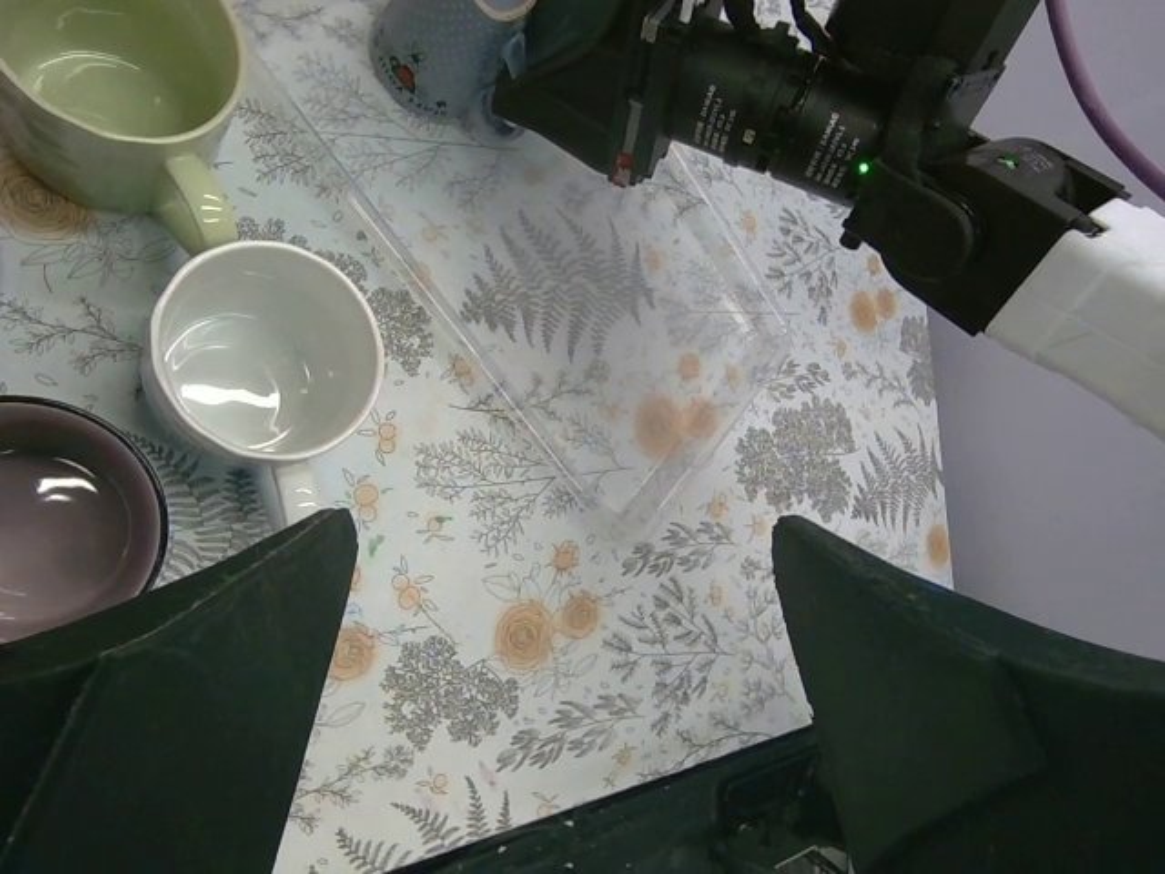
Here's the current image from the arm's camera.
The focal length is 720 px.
- Which of the blue-grey textured mug near (439, 50) or the cream mug near (264, 350) would a right-to-left scan of the image pass over second?
- the cream mug
- From the viewpoint of someone looking back toward the camera, is the blue-grey textured mug near (439, 50) right of the cream mug near (264, 350)?
- no
- After rotating the image 180 degrees, would the blue-grey textured mug near (439, 50) be shown lower than the cream mug near (264, 350)?
- yes
